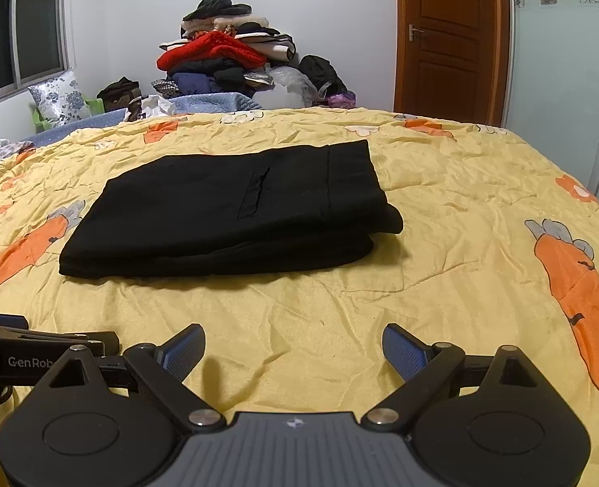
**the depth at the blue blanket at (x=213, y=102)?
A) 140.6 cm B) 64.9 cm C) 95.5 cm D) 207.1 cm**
C)

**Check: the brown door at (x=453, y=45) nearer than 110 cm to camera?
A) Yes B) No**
B)

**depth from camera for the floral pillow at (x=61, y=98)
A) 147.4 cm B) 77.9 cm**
A)

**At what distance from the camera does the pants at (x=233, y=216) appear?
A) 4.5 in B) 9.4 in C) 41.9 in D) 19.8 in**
B)

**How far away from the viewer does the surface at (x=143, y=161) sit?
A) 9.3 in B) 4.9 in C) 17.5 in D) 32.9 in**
C)

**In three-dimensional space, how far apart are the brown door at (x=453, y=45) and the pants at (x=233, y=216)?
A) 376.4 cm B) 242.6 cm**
B)

